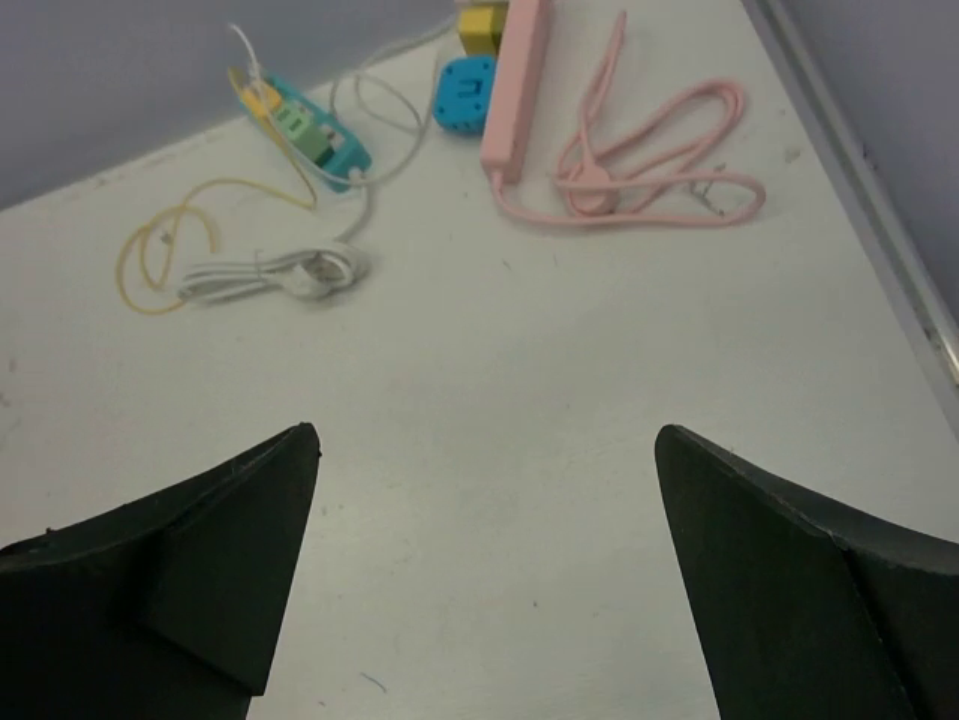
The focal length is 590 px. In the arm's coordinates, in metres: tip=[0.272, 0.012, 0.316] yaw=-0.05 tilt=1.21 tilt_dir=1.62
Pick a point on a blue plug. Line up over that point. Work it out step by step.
Blue plug: at (465, 89)
Spot straight below the gripper: (593, 524)
Gap right in the image ≈ -0.087 m
Gap up in the image ≈ 0.365 m
Image right, in the arm's axes = (cos(yaw), sin(yaw)) = (cos(-0.05), sin(-0.05)) = (0.999, -0.050)
Image up, in the arm's axes = (-sin(yaw), cos(yaw)) = (0.050, 0.999)
Move = gap right × image right + gap up × image up = -0.087 × (0.999, -0.050) + 0.365 × (0.050, 0.999) = (-0.069, 0.369) m
New position = tip + move = (0.272, 0.012) + (-0.069, 0.369) = (0.203, 0.381) m
Length of the move = √((-0.069)² + 0.369²) = 0.375 m
Already lined up (within 0.02 m)? 0.375 ≥ 0.02, so no
